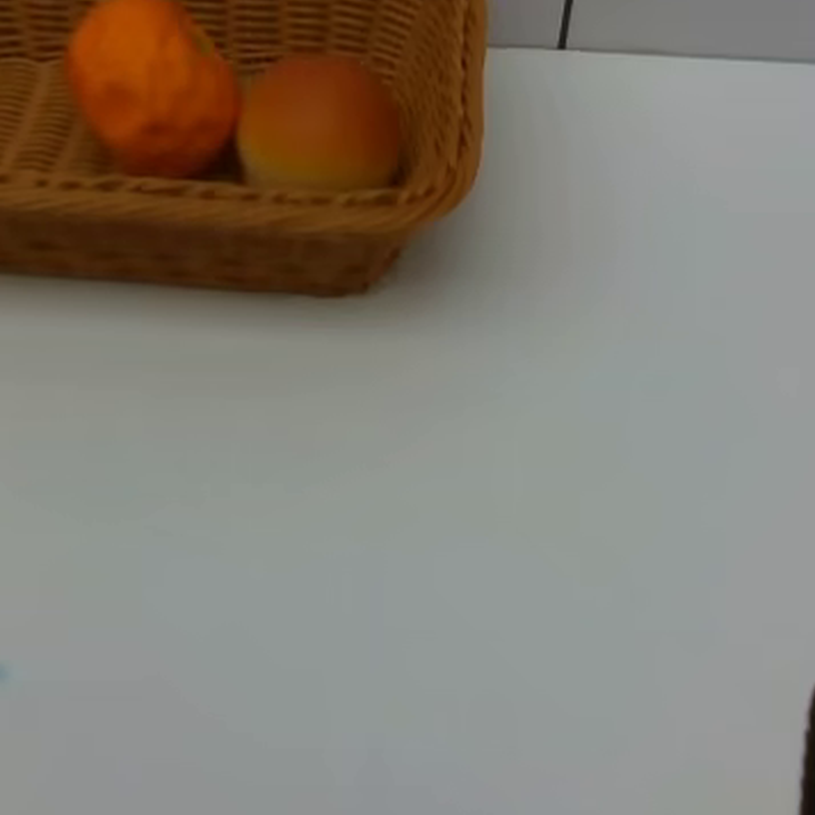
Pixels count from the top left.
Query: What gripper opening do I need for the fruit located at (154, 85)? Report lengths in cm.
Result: 7.2 cm
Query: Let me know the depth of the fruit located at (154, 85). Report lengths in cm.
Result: 50.0 cm
